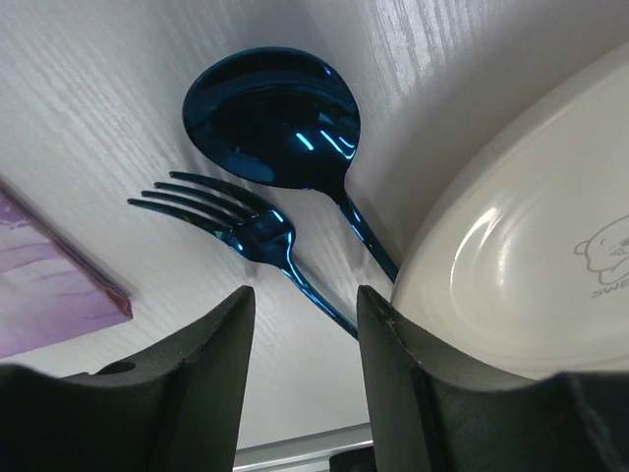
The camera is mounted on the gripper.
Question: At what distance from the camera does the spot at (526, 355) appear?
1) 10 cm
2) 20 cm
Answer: 2) 20 cm

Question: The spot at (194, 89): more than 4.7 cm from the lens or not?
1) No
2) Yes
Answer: 2) Yes

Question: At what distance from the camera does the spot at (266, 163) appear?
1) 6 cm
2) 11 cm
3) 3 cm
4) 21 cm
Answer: 2) 11 cm

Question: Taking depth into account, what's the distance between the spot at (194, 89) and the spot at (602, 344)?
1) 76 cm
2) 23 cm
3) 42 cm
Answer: 2) 23 cm

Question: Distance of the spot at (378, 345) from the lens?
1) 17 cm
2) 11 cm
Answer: 2) 11 cm

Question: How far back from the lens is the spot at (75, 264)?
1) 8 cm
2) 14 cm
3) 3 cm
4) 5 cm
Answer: 2) 14 cm

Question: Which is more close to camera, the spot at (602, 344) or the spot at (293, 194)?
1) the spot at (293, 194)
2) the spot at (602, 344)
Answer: 1) the spot at (293, 194)

